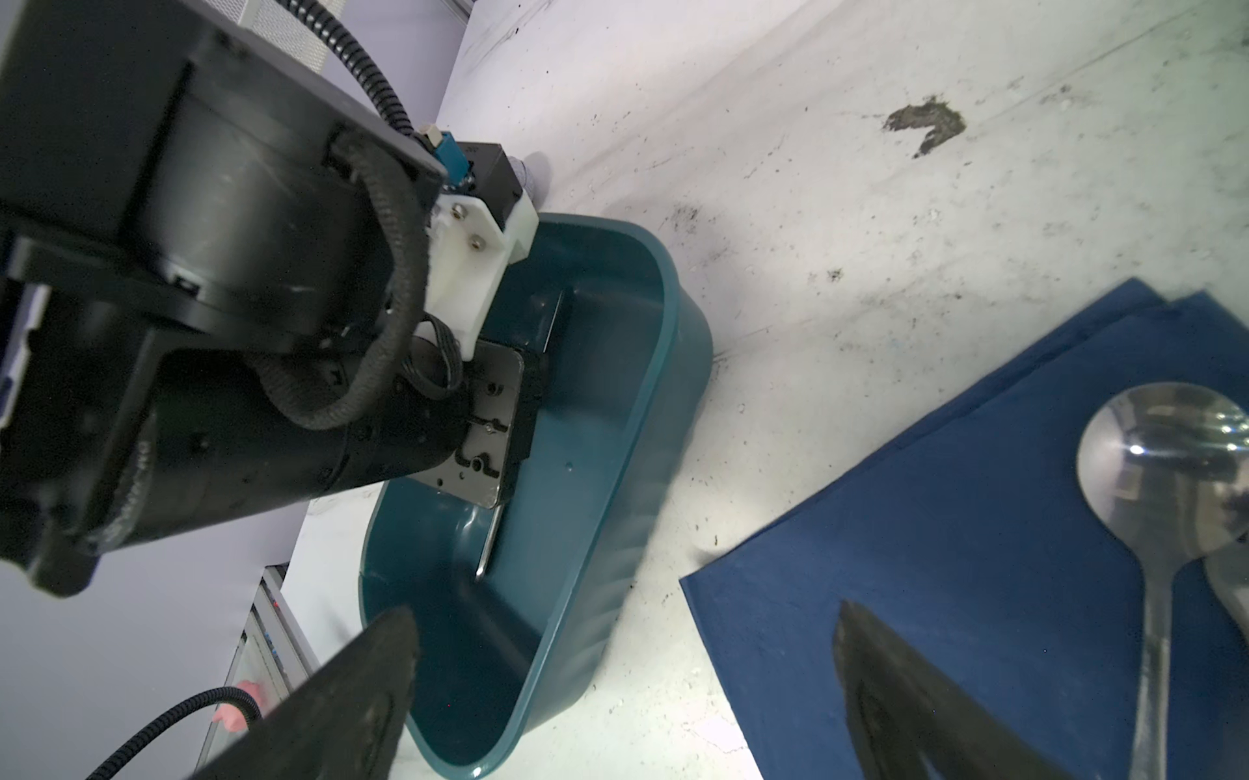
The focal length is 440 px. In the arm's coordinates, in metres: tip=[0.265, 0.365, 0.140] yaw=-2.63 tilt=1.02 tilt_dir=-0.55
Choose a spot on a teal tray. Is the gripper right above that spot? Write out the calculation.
Teal tray: at (514, 632)
Going straight down, the gripper lands at: (786, 592)
Error right in the picture ≈ -0.165 m
Error up in the picture ≈ -0.026 m
Picture right, in the arm's axes = (cos(yaw), sin(yaw)) = (cos(-2.63), sin(-2.63)) = (-0.872, -0.490)
Picture up, in the arm's axes = (-sin(yaw), cos(yaw)) = (0.490, -0.872)
Move = error right · picture right + error up · picture up = -0.165 · (-0.872, -0.490) + (-0.026) · (0.490, -0.872) = (0.131, 0.104) m
Target = tip + move = (0.265, 0.365) + (0.131, 0.104) = (0.396, 0.469) m
Length of the move = √(0.131² + 0.104²) = 0.167 m
Lined up (within 0.02 m)? 0.167 ≥ 0.02, so no
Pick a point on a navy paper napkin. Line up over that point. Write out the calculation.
Navy paper napkin: at (956, 534)
Going straight down, the gripper lands at: (786, 592)
Error right in the picture ≈ 0.061 m
Error up in the picture ≈ 0.019 m
Picture right, in the arm's axes = (cos(yaw), sin(yaw)) = (cos(-2.63), sin(-2.63)) = (-0.872, -0.490)
Picture up, in the arm's axes = (-sin(yaw), cos(yaw)) = (0.490, -0.872)
Move = error right · picture right + error up · picture up = 0.061 · (-0.872, -0.490) + 0.019 · (0.490, -0.872) = (-0.044, -0.046) m
Target = tip + move = (0.265, 0.365) + (-0.044, -0.046) = (0.221, 0.319) m
Length of the move = √((-0.044)² + (-0.046)²) = 0.064 m
Lined up already (within 0.02 m)? 0.064 ≥ 0.02, so no
